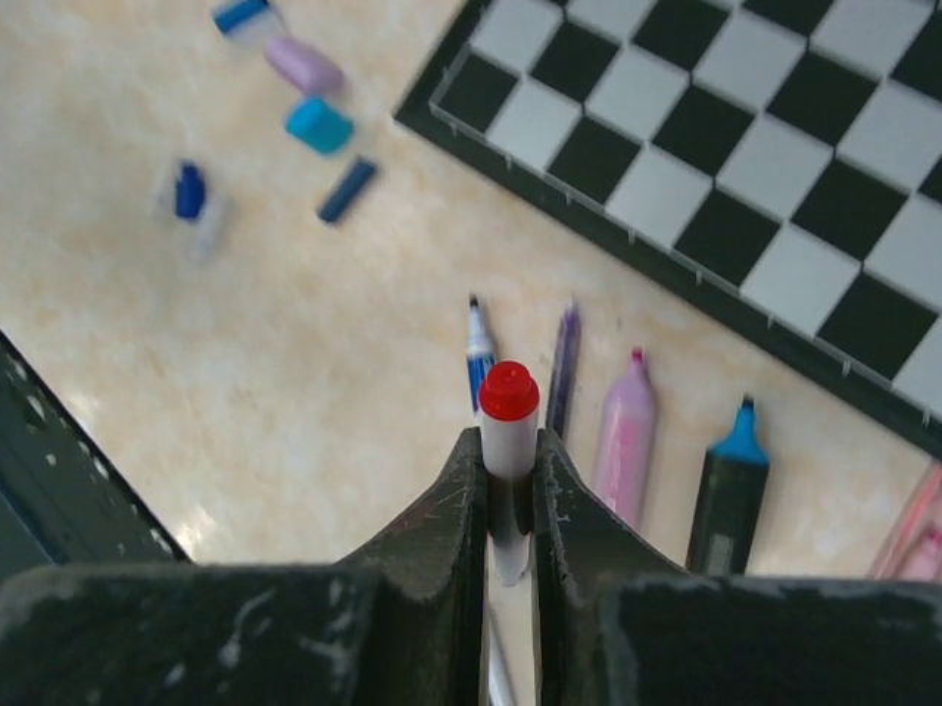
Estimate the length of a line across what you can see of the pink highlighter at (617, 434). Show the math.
Physical span ~ 2.4 cm
Edge pixels: (599, 432), (651, 440)
Span in the image = sqrt((651 - 599)**2 + (440 - 432)**2) = 53 px
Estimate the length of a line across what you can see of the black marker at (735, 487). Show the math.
Physical span ~ 2.6 cm
Edge pixels: (701, 481), (762, 492)
Span in the image = sqrt((762 - 701)**2 + (492 - 481)**2) = 62 px
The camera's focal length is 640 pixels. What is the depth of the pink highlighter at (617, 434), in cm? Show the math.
Distance from the camera = focal length * physical span / span in the image = 640 * 2.4 / 53 = 29.0 cm
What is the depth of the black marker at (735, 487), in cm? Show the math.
Distance from the camera = focal length * physical span / span in the image = 640 * 2.6 / 62 = 26.8 cm
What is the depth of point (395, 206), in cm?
34.5
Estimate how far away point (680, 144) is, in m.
0.29
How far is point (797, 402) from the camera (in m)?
0.28
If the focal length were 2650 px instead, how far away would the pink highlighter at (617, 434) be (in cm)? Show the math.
Distance from the camera = focal length * physical span / span in the image = 2650 * 2.4 / 53 = 120.0 cm
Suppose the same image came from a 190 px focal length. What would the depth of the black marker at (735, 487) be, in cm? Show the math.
Distance from the camera = focal length * physical span / span in the image = 190 * 2.6 / 62 = 8.0 cm
